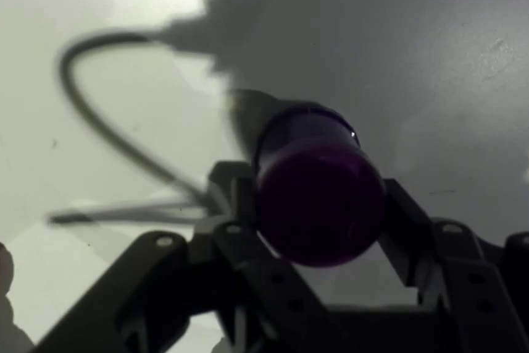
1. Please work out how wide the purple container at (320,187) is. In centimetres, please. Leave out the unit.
4.0
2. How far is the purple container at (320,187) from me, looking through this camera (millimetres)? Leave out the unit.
146
